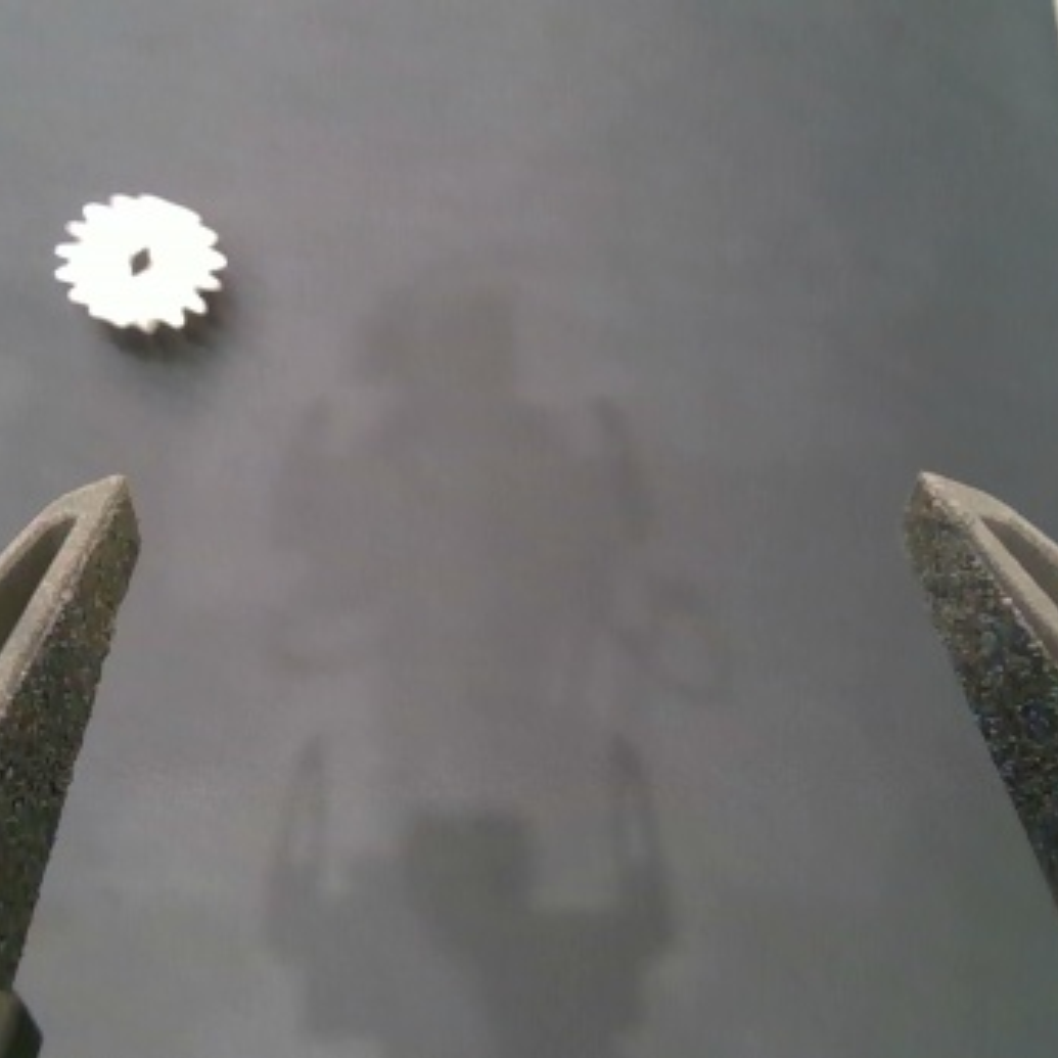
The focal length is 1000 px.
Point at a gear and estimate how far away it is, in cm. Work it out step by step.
Location: (145, 262)
Opposite edges: (110, 324), (171, 203)
Apparent size = sqrt((171 - 110)**2 + (324 - 203)**2) = 136 px
Real size ~ 4.9 cm
Distance = focal length * real size / apparent size = 1000 * 4.9 / 136 = 36.0 cm
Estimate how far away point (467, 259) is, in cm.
38.6
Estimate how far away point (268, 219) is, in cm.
38.8
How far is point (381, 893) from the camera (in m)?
0.332
